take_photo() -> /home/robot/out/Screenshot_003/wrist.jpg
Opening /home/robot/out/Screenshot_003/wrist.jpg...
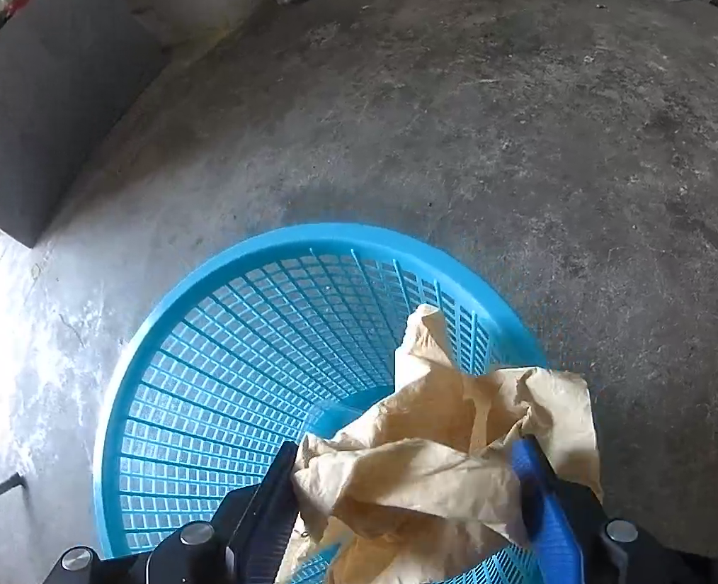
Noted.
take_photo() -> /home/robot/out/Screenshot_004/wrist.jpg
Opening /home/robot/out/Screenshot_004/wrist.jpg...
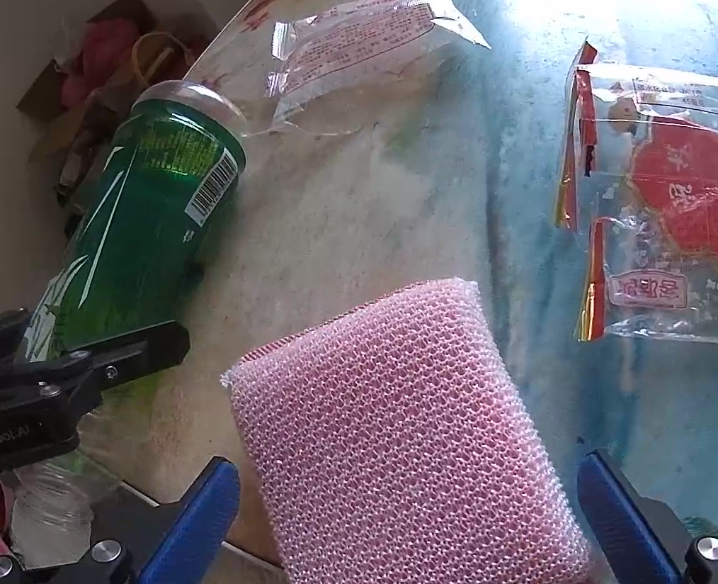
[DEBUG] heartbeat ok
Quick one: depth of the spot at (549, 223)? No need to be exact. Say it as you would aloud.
Fifteen centimetres
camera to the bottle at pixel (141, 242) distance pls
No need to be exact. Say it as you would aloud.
Sixteen centimetres
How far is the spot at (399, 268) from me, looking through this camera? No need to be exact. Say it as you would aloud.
Sixteen centimetres
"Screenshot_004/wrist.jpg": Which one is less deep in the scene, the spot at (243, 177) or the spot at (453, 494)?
The spot at (453, 494)
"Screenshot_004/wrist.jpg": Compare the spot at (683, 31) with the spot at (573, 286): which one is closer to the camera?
The spot at (573, 286)
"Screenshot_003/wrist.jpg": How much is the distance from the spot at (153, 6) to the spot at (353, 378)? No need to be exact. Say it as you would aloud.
One hundred six centimetres
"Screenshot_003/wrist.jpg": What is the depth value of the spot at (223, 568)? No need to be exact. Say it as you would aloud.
Six centimetres
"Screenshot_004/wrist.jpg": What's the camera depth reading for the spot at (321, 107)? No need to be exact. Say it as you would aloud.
Twenty-three centimetres
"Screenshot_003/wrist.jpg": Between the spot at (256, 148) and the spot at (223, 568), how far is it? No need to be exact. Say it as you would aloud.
Sixty-one centimetres
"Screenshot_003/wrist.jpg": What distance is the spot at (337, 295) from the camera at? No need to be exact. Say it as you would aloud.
Twenty-five centimetres
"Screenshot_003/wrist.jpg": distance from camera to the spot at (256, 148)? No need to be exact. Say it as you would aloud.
Sixty-one centimetres
